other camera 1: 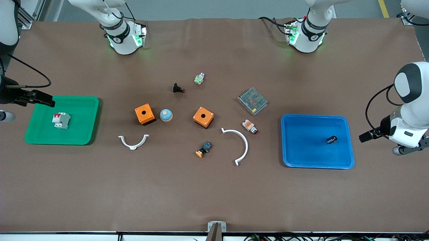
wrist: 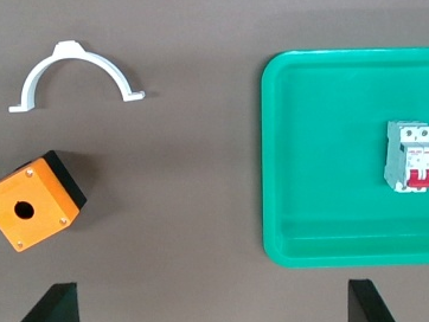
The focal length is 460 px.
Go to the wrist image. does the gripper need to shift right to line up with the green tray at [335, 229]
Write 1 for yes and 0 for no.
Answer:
1
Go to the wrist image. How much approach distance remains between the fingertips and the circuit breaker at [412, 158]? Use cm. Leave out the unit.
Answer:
32.3
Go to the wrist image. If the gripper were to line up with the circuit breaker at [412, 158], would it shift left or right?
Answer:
right
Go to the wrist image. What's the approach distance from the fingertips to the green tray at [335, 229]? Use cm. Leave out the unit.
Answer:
40.0
